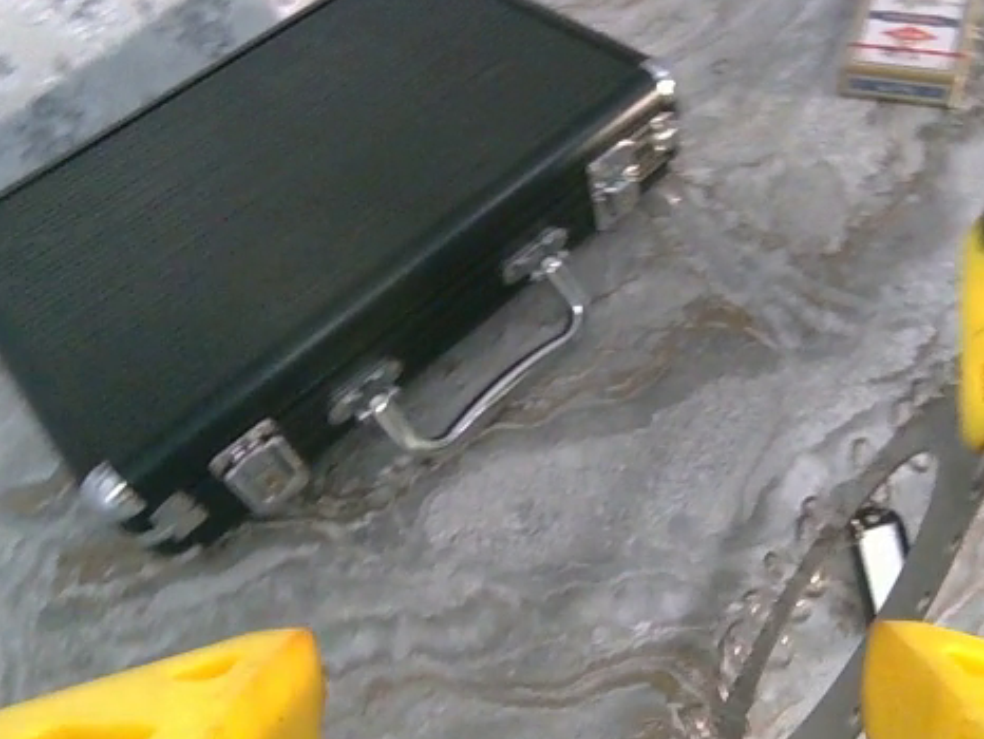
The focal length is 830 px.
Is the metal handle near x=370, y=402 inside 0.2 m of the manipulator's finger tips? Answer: no
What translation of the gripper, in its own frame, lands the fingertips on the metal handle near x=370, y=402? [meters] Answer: left by 0.086 m, down by 0.086 m, forward by 0.223 m
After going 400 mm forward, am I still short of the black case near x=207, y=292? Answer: no
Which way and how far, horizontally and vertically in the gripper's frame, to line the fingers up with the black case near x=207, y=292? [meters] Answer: left by 0.152 m, down by 0.046 m
